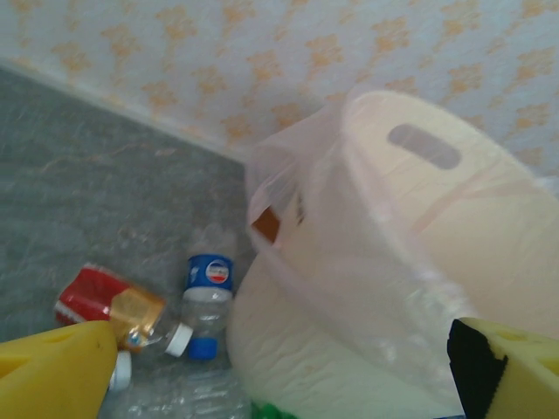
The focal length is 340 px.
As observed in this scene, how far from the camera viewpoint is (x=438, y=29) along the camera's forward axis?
0.479 meters

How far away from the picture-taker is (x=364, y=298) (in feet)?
0.595

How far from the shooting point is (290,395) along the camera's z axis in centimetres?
31.9

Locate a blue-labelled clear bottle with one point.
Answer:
(208, 298)

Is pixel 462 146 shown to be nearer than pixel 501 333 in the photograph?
No

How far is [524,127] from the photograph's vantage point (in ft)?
1.896

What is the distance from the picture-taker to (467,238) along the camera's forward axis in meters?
0.386

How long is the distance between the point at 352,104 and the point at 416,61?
1.099 feet

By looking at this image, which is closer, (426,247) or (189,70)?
(426,247)

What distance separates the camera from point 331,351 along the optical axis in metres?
0.240

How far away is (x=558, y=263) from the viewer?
31.0cm

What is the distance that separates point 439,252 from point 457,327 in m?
0.360

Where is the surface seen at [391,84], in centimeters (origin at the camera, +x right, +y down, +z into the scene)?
(18.5, -20.0, 54.2)

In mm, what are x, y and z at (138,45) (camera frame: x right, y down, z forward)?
(-211, -254, 526)

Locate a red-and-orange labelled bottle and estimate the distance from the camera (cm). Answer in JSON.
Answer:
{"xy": [109, 301], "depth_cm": 33.1}

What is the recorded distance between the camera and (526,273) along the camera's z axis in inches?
13.00

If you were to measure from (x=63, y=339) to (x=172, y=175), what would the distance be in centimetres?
47.5

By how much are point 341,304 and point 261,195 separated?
0.122 m

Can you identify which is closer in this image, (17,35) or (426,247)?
(426,247)
